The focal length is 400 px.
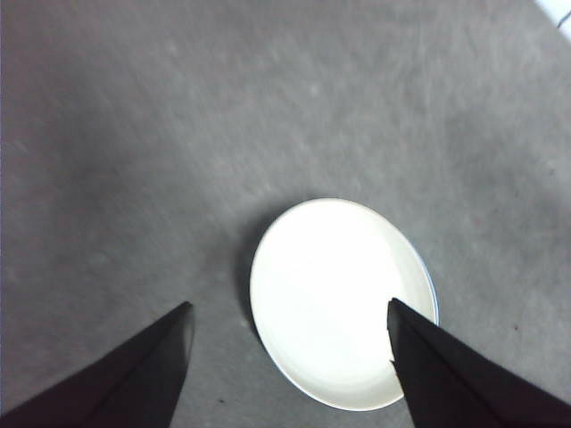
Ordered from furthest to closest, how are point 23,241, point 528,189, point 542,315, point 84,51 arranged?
1. point 528,189
2. point 542,315
3. point 84,51
4. point 23,241

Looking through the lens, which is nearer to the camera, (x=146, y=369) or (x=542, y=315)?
(x=146, y=369)

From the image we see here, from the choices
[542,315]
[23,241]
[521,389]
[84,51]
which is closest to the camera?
[521,389]

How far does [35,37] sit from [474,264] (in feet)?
1.83

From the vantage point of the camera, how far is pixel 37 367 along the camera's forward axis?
1.069 feet

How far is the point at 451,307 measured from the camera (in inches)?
18.06

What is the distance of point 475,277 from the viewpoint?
483 millimetres

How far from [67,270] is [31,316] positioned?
0.147 ft

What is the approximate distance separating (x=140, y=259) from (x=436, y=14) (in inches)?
22.83

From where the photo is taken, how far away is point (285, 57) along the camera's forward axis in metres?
0.52

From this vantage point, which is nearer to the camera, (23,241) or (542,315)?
(23,241)

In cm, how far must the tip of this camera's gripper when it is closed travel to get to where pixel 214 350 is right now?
27.3

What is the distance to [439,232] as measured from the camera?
493 millimetres

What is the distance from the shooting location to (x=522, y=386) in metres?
0.08

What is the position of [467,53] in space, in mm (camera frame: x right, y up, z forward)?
(274, 252, 635)

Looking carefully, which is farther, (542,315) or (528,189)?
(528,189)

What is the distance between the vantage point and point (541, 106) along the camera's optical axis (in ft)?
2.10

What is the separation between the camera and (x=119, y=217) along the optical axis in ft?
1.28

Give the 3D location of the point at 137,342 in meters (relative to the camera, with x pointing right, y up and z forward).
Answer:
(-0.036, -0.030, 0.095)

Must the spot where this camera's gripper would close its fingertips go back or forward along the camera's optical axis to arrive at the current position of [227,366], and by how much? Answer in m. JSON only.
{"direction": "forward", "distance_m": 0.245}

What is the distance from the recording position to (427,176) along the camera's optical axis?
1.711 feet

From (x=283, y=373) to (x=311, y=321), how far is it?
0.205 ft

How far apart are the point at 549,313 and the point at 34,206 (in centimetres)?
57.7

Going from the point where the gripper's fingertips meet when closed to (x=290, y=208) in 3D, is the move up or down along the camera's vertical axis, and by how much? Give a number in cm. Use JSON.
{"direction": "up", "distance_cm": 3.7}

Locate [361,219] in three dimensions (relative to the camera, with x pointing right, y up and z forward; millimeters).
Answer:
(77, -6, 448)

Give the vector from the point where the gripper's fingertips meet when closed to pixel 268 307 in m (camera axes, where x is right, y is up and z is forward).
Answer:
(-0.024, -0.060, 0.266)

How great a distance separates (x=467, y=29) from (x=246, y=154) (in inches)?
17.77
